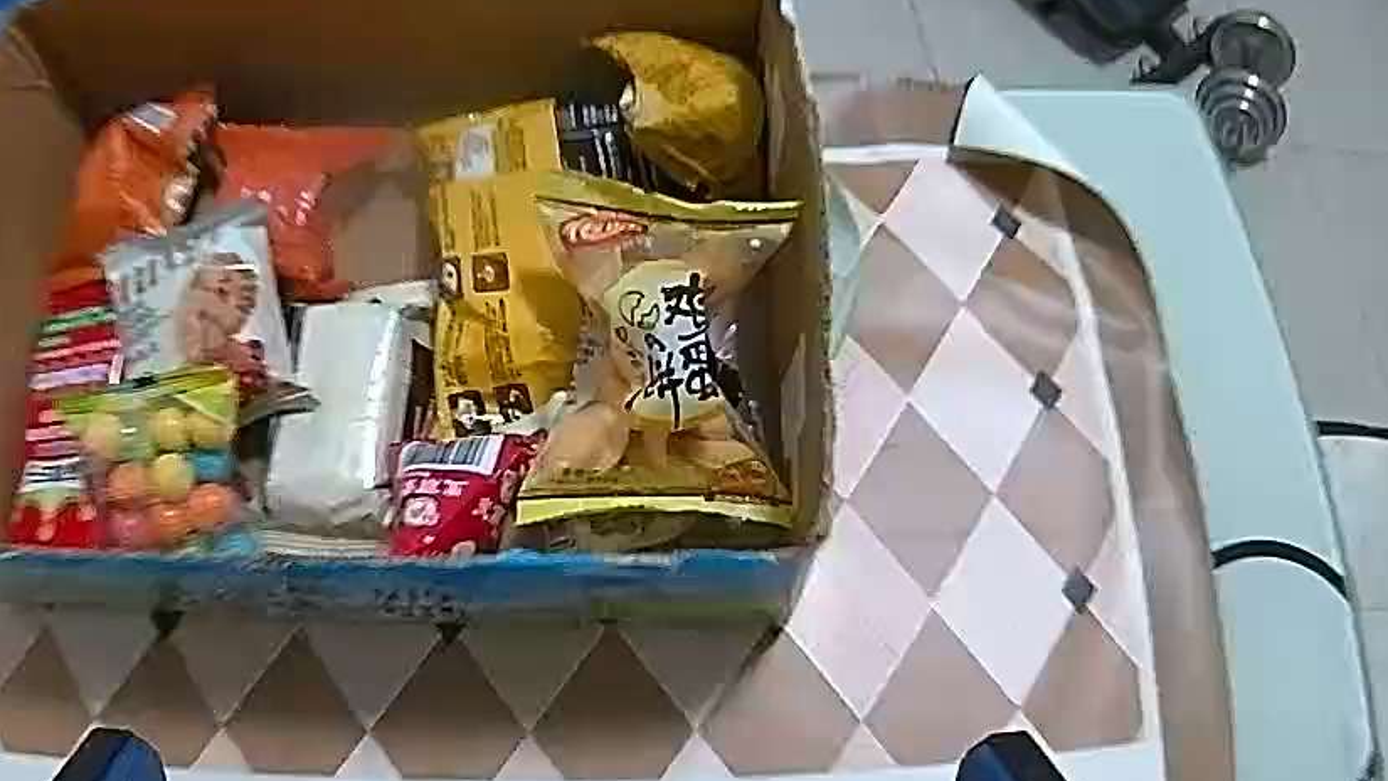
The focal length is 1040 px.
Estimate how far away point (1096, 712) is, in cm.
34.0
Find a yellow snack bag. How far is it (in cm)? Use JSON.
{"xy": [502, 302], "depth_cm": 37.6}
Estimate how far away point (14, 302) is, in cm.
41.2
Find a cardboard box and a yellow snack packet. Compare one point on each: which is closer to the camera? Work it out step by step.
Cardboard box: pixel (428, 21), depth ≈ 41.1 cm
Yellow snack packet: pixel (662, 430), depth ≈ 32.2 cm
Compare the depths: 32.2 < 41.1
Closer to the camera: yellow snack packet
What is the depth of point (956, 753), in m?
0.342
